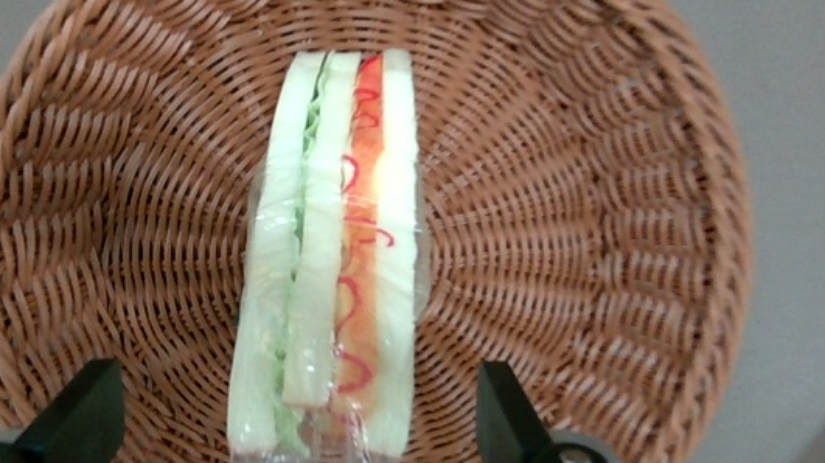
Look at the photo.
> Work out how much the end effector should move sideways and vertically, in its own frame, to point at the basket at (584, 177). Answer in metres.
right 0.116 and up 0.036
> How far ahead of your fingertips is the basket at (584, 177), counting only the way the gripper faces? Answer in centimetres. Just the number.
10.6
